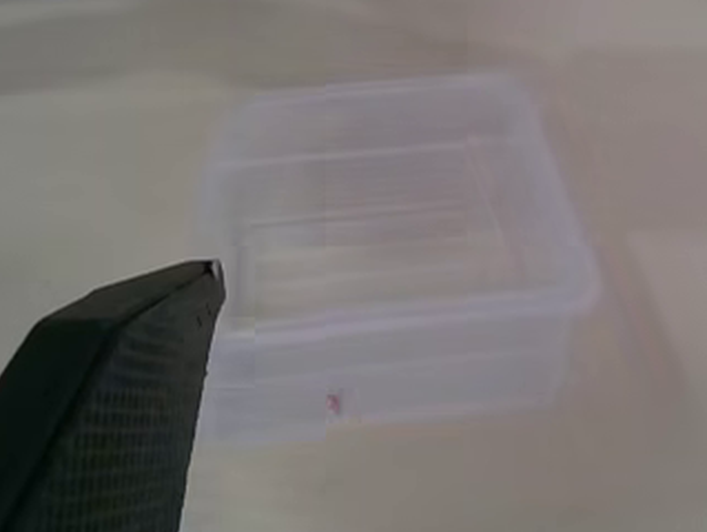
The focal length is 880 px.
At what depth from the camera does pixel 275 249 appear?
29.1 cm

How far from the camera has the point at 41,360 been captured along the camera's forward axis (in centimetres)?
7.4

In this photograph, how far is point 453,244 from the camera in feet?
0.923

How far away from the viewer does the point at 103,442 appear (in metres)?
0.072

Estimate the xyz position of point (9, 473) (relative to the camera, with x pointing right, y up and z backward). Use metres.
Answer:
(-0.023, -0.014, -0.063)

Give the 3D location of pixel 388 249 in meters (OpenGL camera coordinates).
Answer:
(0.012, 0.006, -0.285)

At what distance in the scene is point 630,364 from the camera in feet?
0.781

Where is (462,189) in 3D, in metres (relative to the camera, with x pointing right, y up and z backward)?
(0.037, 0.026, -0.297)

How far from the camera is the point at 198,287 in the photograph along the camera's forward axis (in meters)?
0.098

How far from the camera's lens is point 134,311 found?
3.20 inches

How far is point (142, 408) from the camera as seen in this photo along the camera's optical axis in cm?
8.1

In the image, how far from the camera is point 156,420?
0.275 ft
